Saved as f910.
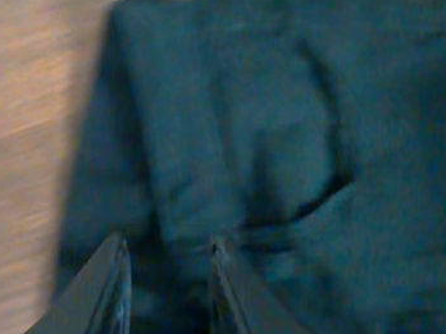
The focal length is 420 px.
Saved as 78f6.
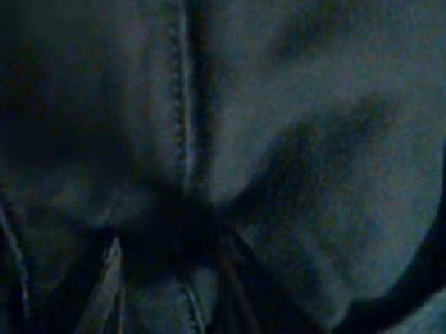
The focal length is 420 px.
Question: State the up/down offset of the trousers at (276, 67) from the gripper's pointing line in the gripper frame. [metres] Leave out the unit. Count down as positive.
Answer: -0.036

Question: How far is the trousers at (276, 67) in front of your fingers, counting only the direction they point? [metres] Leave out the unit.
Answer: 0.025

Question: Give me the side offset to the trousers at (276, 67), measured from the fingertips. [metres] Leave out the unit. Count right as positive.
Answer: 0.026

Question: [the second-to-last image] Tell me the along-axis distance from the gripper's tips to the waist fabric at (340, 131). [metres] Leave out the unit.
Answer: 0.150

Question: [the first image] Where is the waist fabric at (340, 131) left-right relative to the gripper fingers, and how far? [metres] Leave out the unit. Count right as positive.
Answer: 0.102

